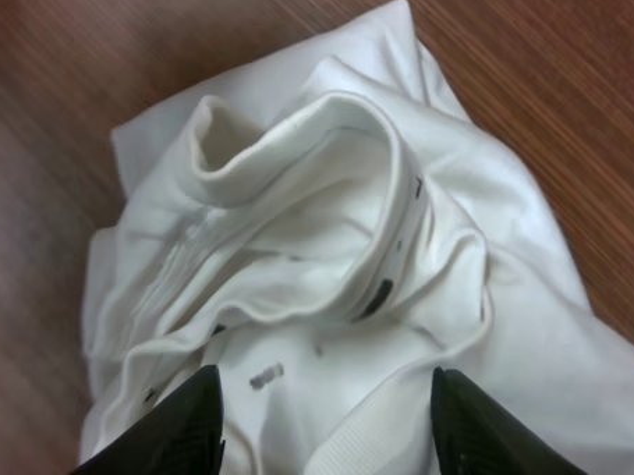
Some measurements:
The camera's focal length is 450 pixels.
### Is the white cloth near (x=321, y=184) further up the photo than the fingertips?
Yes.

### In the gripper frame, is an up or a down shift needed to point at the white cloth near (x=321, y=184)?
It's up.

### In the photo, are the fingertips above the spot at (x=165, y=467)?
Yes.

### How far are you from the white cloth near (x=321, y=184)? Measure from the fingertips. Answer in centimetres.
It's 4.5 centimetres.

